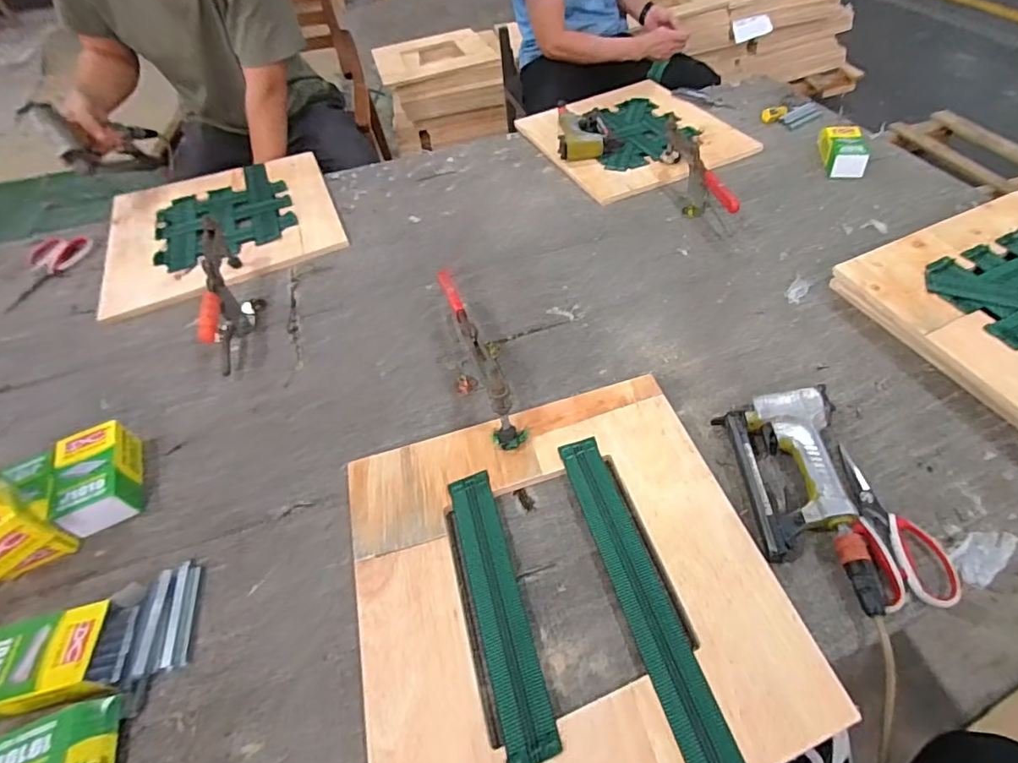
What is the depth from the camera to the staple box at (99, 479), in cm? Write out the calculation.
Edge pixels: (97, 424), (96, 533)
Physical size across the view: about 13.1 cm
Apparent size = sqrt((97 - 96)^2 + (533 - 424)^2) = 109 px
Focal length: about 520 px
Depth = focal length * physical size / apparent size = 520 * 13.1 / 109 = 62.5 cm
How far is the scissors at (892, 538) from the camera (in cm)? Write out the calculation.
Edge pixels: (837, 444), (900, 608)
Physical size across the view: about 19.2 cm
Apparent size = sqrt((900 - 837)^2 + (608 - 444)^2) = 176 px
Depth = focal length * physical size / apparent size = 520 * 19.2 / 176 = 56.7 cm
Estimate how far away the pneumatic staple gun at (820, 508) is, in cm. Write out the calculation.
Edge pixels: (804, 388), (872, 619)
Physical size across the view: about 26.5 cm
Apparent size = sqrt((872 - 804)^2 + (619 - 388)^2) = 241 px
Depth = focal length * physical size / apparent size = 520 * 26.5 / 241 = 57.2 cm
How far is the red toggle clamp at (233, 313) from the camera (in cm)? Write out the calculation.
Edge pixels: (206, 217), (229, 375)
Physical size across the view: about 25.4 cm
Apparent size = sqrt((229 - 206)^2 + (375 - 217)^2) = 160 px
Depth = focal length * physical size / apparent size = 520 * 25.4 / 160 = 82.5 cm
